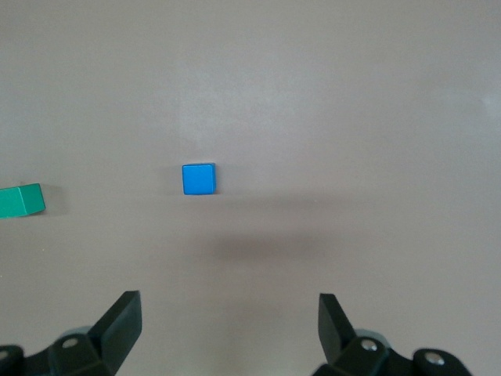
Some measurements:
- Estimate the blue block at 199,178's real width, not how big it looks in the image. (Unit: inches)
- About 2.2 inches
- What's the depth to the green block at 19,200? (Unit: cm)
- About 50.3 centimetres
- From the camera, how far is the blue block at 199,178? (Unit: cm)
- About 49.9 centimetres
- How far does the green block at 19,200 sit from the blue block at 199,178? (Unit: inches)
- About 12.0 inches
